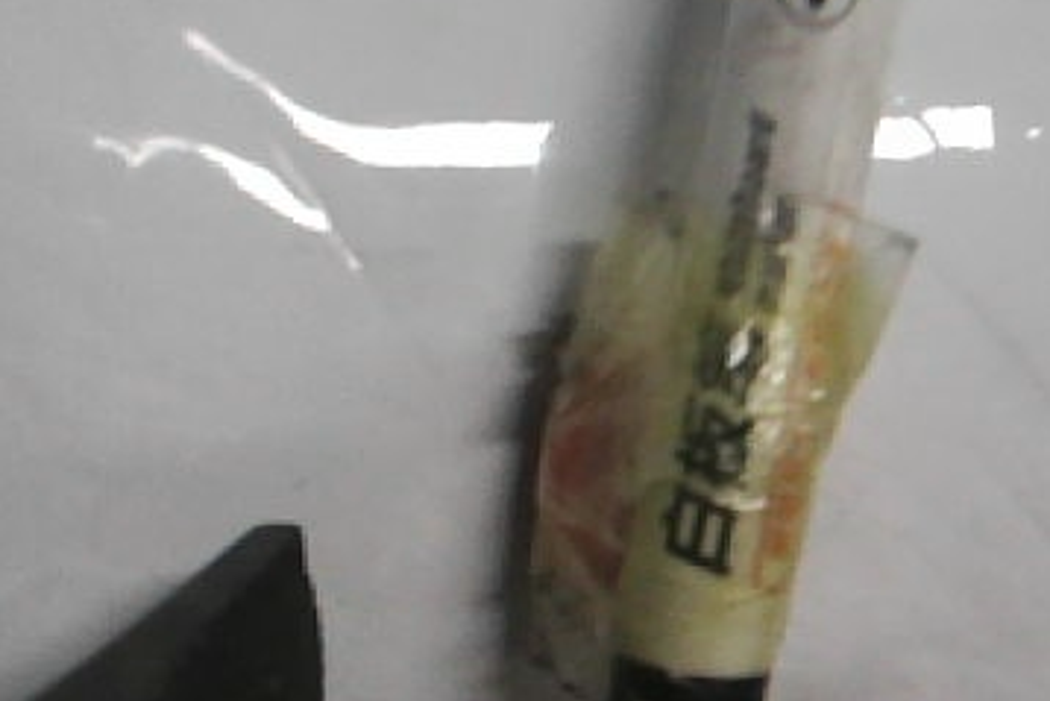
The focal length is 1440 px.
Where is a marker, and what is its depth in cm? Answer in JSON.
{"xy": [769, 224], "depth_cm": 12.0}
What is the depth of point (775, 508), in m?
0.123
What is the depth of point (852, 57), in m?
0.121
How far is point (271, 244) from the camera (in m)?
0.126
